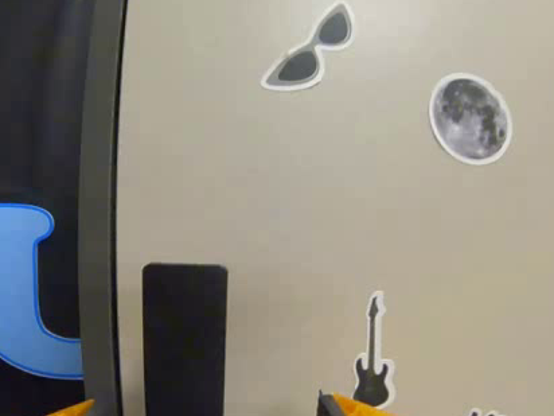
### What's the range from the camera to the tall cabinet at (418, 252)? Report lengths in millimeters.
188 mm

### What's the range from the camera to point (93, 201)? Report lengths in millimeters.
169 mm

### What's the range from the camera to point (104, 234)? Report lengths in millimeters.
168 mm

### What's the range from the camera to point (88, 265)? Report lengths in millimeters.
166 mm

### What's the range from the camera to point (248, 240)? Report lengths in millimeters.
179 mm

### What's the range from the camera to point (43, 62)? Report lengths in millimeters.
483 mm

